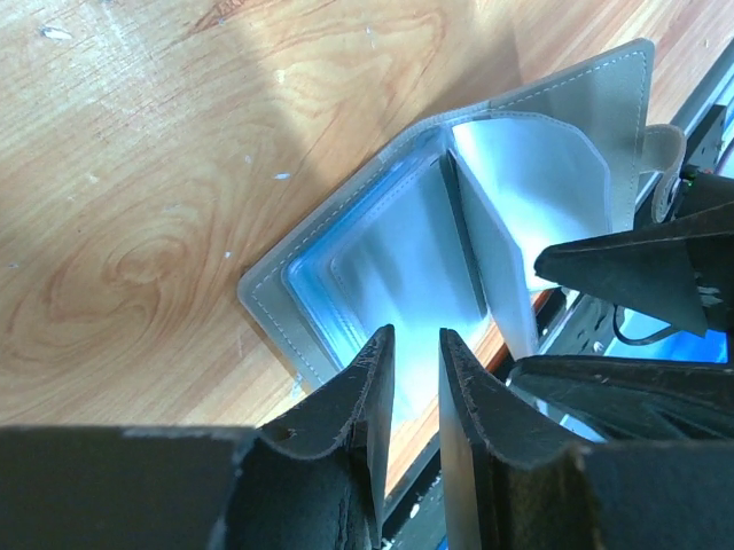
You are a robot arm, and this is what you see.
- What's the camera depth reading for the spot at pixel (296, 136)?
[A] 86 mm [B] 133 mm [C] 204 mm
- B
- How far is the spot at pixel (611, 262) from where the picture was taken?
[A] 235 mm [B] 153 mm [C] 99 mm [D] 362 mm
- B
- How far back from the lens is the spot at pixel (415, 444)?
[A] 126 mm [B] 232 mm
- B
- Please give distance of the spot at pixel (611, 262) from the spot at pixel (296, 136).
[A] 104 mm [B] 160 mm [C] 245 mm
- A
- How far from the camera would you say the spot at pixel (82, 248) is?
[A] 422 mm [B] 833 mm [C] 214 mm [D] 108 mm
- D
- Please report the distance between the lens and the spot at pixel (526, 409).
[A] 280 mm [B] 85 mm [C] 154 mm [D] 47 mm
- B
